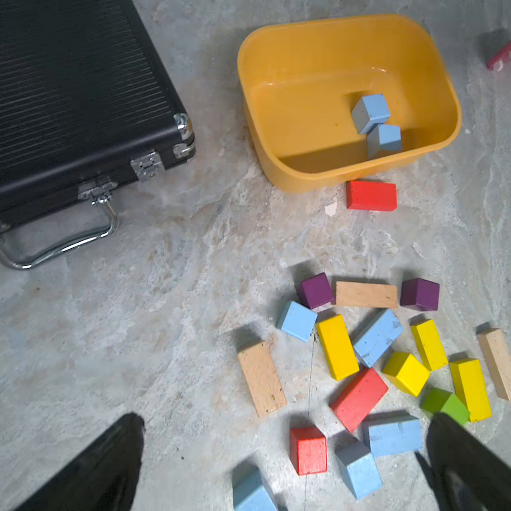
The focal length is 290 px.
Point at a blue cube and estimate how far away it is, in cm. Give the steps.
Location: (370, 112)
Opposite edges: (362, 98), (376, 125)
Size in pixels = sqrt((376 - 362)**2 + (125 - 98)**2) = 30 px
True size ~ 3.5 cm
Distance from the camera = focal length * true size / size in pixels = 290 * 3.5 / 30 = 33.8 cm
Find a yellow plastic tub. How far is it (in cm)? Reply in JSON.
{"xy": [310, 66], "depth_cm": 35.9}
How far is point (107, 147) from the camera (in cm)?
24.8
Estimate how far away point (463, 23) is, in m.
0.454
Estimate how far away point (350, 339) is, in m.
0.313
